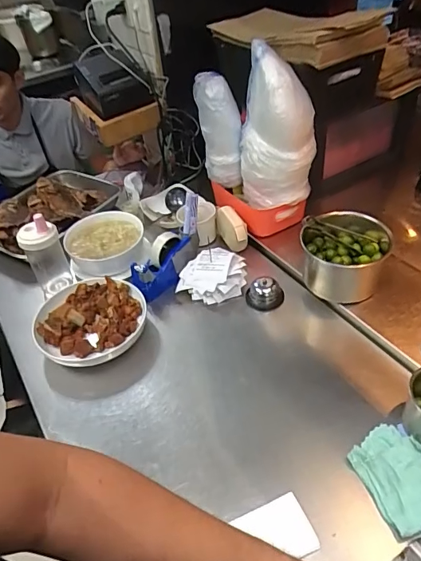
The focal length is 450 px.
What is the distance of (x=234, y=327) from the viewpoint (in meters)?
0.909

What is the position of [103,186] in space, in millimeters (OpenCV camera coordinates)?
(-307, -269, 1275)

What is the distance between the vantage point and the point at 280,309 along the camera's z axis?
98.7cm

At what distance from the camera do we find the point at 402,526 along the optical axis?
0.604 meters

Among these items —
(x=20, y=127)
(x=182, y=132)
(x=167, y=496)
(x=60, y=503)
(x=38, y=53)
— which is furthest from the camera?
(x=38, y=53)

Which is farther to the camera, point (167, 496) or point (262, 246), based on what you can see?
point (262, 246)

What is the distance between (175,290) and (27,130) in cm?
79.2

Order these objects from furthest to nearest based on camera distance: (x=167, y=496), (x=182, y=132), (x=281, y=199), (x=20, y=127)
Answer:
(x=20, y=127) → (x=182, y=132) → (x=281, y=199) → (x=167, y=496)

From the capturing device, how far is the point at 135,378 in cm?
85.7

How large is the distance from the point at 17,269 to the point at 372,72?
0.983m

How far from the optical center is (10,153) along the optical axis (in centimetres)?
145.3

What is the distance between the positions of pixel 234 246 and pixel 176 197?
253mm

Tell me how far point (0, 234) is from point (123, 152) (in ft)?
1.578

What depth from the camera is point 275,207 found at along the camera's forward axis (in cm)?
104.8

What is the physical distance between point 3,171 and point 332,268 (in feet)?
3.941

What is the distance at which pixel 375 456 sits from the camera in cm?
67.6

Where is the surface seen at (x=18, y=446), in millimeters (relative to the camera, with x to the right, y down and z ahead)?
(-163, 141, 379)

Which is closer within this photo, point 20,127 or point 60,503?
point 60,503

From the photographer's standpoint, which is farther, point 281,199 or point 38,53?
point 38,53

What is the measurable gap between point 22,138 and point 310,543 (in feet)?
4.430

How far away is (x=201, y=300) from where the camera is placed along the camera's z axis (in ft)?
3.228

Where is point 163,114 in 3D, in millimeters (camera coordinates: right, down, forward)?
(-128, -448, 1203)

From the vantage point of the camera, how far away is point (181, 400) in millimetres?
815
